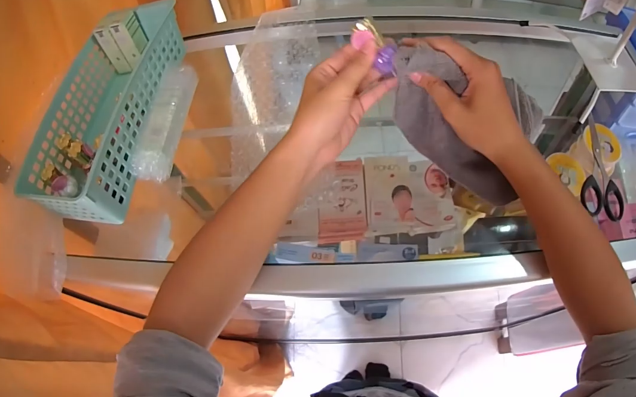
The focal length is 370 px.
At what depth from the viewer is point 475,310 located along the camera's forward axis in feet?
3.972

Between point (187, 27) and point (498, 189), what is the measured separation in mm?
644

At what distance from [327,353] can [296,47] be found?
109.9cm

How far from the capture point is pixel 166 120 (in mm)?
381

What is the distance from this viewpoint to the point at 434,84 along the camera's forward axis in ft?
0.967

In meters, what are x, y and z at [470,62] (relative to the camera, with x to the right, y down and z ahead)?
(0.124, -0.112, 0.268)

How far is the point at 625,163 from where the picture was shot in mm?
487

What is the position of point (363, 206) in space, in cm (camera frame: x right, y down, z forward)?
(6.7, 1.1, 54.6)

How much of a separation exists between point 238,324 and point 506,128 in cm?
105.1

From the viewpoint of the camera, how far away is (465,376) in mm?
1110

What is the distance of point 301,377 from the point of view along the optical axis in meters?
1.209

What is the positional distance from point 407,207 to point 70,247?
60.7 cm

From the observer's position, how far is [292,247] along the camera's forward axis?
15.55 inches

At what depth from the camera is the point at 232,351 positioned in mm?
1048

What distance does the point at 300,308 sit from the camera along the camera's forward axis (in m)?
1.340

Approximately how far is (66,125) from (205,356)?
33.8cm

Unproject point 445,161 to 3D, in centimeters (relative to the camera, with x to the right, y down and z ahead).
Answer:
(11.7, -3.4, 32.4)
